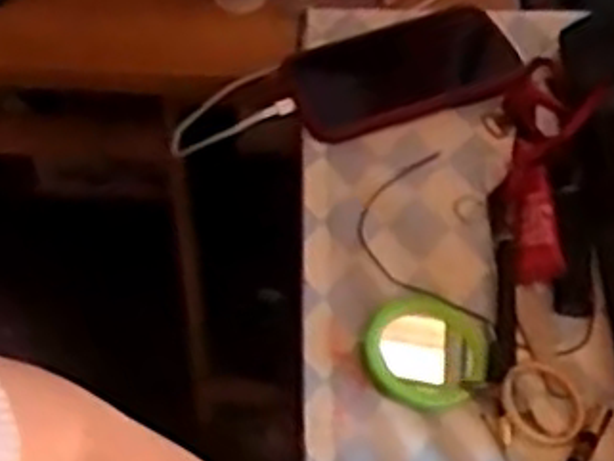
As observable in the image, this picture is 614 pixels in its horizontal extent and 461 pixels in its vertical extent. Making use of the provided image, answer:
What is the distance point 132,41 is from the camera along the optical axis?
3.284 ft

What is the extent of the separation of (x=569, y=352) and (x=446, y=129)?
0.603 feet

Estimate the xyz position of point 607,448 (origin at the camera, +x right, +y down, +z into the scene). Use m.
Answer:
(0.159, 0.116, 0.609)

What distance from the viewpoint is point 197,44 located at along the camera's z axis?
97.9cm

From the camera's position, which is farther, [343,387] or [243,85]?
[243,85]

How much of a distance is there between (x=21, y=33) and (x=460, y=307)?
54.9cm

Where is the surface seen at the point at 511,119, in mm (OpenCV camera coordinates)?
(135, -74, 748)

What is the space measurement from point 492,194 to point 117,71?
1.346 feet

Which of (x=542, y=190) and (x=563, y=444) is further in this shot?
(x=542, y=190)

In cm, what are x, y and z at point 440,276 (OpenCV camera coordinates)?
(8.1, 2.8, 68.3)

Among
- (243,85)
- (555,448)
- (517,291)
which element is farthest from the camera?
(243,85)

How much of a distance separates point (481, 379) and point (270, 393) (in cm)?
94.9

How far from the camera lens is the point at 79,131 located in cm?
113.3

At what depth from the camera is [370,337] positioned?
644 millimetres

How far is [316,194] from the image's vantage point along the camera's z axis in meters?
0.716

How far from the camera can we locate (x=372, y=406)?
62.2 cm

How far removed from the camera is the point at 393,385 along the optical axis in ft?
2.063

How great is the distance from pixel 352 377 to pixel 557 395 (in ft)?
0.368

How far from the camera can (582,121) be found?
0.711 meters

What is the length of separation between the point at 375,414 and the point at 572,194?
8.04 inches

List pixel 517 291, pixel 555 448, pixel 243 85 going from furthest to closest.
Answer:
pixel 243 85, pixel 517 291, pixel 555 448

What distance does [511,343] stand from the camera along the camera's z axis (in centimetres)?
63.7

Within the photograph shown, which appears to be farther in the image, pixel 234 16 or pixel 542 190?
pixel 234 16
